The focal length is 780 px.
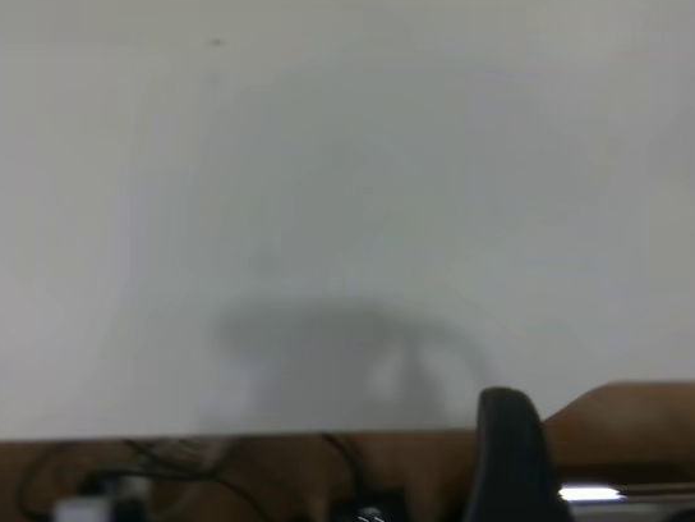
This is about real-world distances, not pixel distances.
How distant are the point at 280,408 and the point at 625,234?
0.227 metres

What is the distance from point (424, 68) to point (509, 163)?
3.01 inches

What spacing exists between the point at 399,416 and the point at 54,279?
219mm

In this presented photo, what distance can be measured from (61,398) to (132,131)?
163 mm

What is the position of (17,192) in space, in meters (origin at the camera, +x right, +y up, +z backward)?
(-0.196, 0.041, -0.477)

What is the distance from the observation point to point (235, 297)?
0.466m

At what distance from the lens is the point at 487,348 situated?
458 mm

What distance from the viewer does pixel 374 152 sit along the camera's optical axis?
46.9cm

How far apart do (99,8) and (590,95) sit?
301 millimetres

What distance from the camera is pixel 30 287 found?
1.549 ft

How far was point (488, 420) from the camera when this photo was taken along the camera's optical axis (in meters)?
0.110

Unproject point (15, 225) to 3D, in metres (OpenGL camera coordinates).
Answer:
(-0.197, 0.021, -0.475)

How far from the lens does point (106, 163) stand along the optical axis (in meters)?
0.476

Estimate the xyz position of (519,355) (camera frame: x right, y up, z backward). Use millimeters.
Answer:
(101, -55, -457)

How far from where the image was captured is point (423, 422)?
45.7 centimetres

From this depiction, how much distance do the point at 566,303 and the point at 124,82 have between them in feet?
0.968

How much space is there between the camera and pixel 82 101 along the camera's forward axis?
0.480 meters

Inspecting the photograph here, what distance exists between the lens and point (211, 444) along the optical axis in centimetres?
47.2
